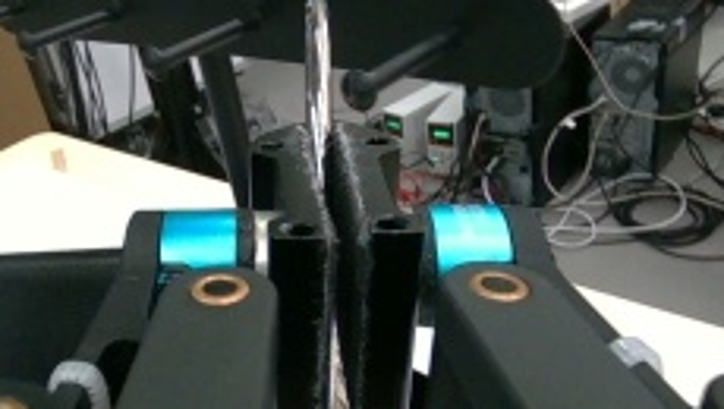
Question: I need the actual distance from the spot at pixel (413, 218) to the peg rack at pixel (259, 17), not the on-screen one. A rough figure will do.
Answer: Roughly 131 mm.

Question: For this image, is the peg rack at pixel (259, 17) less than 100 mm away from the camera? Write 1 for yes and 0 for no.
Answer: 0

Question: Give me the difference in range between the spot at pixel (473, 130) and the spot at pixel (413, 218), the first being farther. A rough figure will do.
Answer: Roughly 1539 mm.

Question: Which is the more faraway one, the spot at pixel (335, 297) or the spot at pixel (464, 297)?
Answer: The spot at pixel (335, 297).

